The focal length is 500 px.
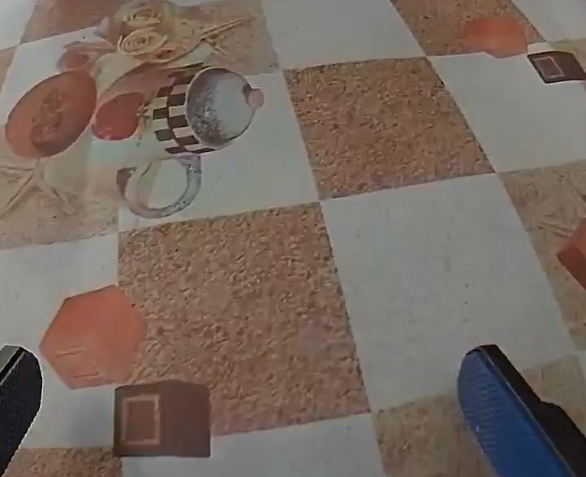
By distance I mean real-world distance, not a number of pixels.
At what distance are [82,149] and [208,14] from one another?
88 mm

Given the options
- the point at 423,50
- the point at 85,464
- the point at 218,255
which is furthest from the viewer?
the point at 423,50

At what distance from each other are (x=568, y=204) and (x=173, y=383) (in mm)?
125

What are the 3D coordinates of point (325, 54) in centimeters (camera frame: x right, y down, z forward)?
(1.3, -7.0, 18.2)

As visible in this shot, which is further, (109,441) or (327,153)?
(327,153)

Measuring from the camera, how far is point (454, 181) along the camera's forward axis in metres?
0.146

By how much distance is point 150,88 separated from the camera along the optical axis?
18.2 cm

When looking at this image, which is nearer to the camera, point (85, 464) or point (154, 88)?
point (85, 464)

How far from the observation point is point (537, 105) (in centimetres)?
16.0

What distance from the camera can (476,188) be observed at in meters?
0.143

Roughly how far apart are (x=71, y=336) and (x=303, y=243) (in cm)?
7.1

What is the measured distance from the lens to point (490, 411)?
9.7 cm

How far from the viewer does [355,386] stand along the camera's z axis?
117 mm

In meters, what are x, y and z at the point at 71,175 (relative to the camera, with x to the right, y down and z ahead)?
(-0.078, -0.022, 0.163)

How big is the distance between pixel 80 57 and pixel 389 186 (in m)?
0.152

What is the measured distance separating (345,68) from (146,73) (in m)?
0.080

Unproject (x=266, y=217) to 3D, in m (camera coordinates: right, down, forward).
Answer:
(-0.008, -0.006, 0.145)

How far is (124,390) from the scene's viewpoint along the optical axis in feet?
0.396

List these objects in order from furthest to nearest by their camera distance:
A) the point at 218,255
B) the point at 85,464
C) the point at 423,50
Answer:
the point at 423,50
the point at 218,255
the point at 85,464

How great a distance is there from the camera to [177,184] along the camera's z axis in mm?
155

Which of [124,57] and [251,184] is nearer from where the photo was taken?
[251,184]

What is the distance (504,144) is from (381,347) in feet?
0.262

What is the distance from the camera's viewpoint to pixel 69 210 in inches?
6.07
